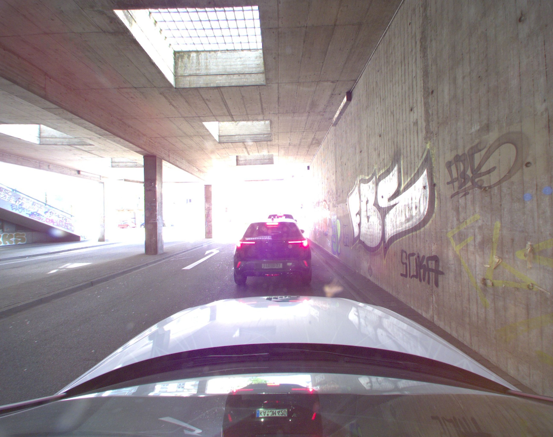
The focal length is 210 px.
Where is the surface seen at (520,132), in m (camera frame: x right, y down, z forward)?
(2.03, -0.71, 1.75)

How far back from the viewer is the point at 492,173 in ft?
6.55

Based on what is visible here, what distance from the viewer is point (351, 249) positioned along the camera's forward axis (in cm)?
588

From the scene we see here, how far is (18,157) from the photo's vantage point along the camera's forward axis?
10.5m

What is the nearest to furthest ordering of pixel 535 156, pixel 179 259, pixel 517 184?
pixel 535 156 < pixel 517 184 < pixel 179 259

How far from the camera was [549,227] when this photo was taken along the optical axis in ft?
5.20

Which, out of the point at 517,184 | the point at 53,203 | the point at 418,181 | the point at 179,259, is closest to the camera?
the point at 517,184

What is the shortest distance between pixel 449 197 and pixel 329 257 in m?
5.21

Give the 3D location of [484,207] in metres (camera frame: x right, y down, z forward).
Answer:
(2.05, -0.10, 2.08)

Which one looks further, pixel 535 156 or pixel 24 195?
pixel 24 195

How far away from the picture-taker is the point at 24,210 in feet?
39.9

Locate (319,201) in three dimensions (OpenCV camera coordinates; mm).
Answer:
(1977, -778, 10409)

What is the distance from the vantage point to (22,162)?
1070 cm

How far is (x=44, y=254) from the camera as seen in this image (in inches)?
420

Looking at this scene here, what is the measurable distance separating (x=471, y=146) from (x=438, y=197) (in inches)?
26.9

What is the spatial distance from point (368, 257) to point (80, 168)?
56.4 ft

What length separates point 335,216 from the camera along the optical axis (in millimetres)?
7465

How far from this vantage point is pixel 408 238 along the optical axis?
3296 mm

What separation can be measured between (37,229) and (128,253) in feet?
33.9

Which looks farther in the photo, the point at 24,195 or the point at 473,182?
the point at 24,195

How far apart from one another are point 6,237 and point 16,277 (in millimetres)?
11858

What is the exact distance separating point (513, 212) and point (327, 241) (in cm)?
732

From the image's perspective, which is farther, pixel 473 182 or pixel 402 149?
pixel 402 149
